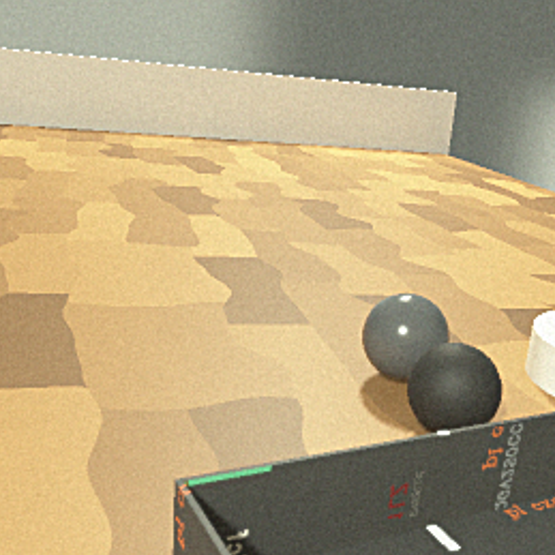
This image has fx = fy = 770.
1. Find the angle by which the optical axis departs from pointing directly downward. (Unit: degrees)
74°
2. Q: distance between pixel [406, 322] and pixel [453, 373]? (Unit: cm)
5.7 cm
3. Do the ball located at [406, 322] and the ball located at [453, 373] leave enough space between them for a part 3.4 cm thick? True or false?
false
